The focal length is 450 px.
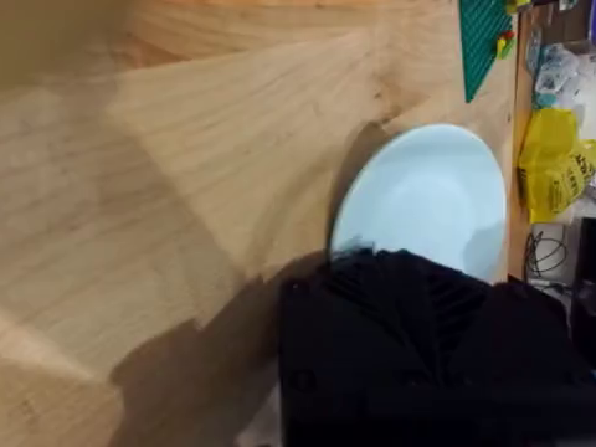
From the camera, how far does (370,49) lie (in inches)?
8.43

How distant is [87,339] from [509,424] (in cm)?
9.9

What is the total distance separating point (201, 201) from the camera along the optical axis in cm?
13.1

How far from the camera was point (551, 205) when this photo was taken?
164.1cm

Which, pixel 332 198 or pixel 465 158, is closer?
pixel 332 198

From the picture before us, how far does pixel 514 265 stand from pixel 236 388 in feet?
5.850

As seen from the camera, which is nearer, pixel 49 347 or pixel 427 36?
pixel 49 347

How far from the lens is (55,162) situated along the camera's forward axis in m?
0.093

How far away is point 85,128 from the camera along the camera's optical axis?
0.322 feet

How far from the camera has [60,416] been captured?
0.325ft

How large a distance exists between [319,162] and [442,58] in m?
0.168

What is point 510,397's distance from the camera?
111 millimetres

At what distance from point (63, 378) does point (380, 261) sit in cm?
11.9

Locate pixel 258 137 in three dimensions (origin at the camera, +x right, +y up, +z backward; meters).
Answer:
(-0.013, 0.029, -0.150)

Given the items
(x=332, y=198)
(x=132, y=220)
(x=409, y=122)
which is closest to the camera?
(x=132, y=220)

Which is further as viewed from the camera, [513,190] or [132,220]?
[513,190]

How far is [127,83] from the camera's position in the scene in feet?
0.349

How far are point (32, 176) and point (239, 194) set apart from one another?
0.214 ft

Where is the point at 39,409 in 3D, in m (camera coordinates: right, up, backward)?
(-0.056, -0.040, -0.095)

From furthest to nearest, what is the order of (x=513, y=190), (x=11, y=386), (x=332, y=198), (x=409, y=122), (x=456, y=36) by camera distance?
(x=513, y=190) → (x=456, y=36) → (x=409, y=122) → (x=332, y=198) → (x=11, y=386)

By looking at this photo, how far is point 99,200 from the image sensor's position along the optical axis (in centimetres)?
10.3

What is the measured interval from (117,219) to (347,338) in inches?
2.98

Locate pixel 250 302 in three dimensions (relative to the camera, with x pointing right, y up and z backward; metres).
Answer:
(-0.017, -0.027, -0.155)
